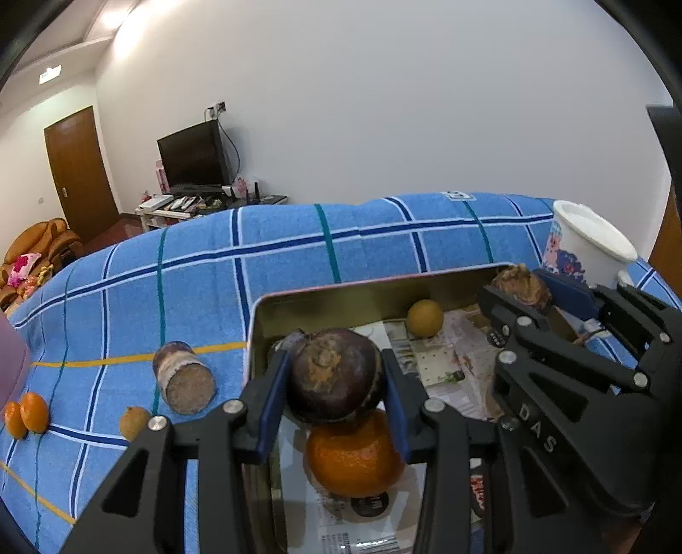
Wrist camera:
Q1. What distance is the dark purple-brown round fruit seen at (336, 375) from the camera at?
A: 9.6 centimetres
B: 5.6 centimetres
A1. A

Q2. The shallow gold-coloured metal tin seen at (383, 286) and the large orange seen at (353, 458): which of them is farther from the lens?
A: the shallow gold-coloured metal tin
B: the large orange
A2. A

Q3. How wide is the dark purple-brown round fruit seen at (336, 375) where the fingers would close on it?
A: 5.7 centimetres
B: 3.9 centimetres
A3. B

